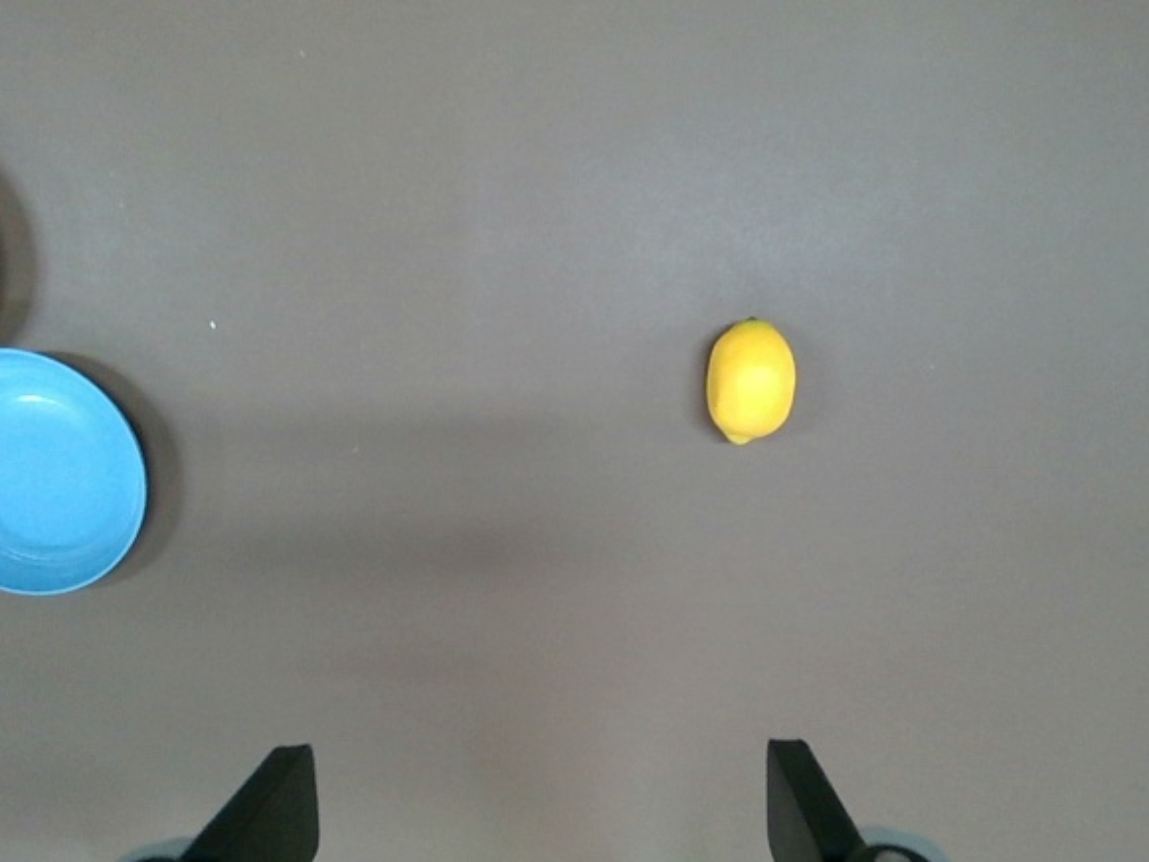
To pick up the lemon, how wide is it across (metres)?
0.063 m
The blue plate @ [34, 471] to the lemon @ [748, 380], how far (metres)?
0.562 m
